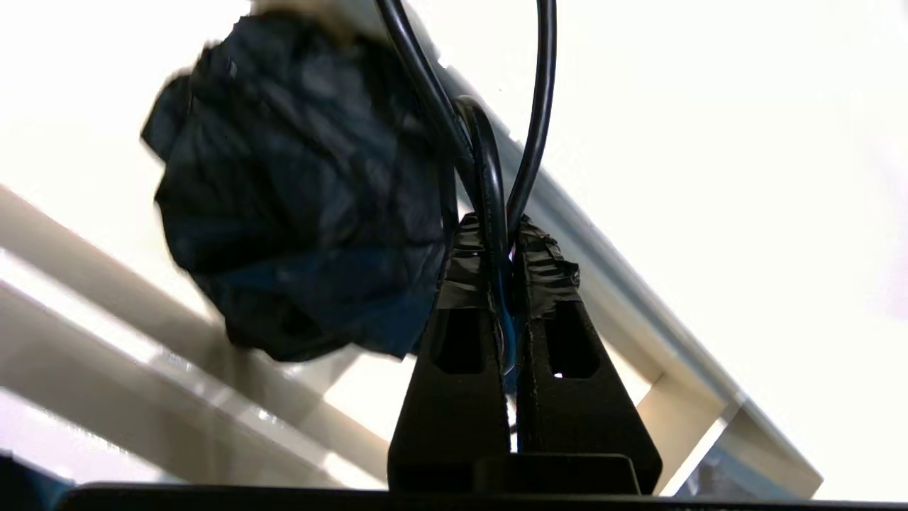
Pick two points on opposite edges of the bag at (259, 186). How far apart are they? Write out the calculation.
Physical size ≈ 13.0 cm
Edge pixels: (158, 188), (440, 184)
Size in pixels = √((440 − 158)² + (188 − 184)²) = 282 px
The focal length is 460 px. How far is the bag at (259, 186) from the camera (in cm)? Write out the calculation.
Distance from the camera = focal length × physical size / size in pixels = 460 × 13.0 / 282 = 21.2 cm
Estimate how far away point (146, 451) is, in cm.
17.2
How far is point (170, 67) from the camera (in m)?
0.24
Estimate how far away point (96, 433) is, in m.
0.16
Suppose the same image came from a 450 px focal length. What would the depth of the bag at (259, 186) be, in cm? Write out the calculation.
Distance from the camera = focal length × physical size / size in pixels = 450 × 13.0 / 282 = 20.7 cm
